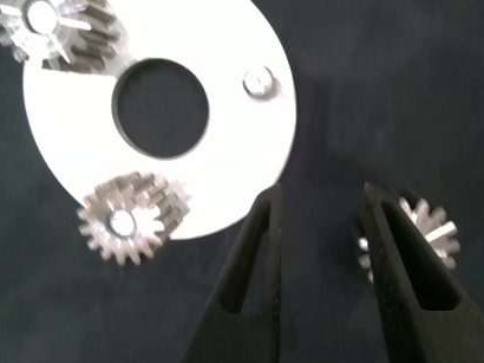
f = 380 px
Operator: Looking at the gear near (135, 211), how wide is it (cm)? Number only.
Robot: 4.2
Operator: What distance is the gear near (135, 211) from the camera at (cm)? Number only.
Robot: 18.4
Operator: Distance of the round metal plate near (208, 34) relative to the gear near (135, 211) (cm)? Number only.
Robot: 9.1
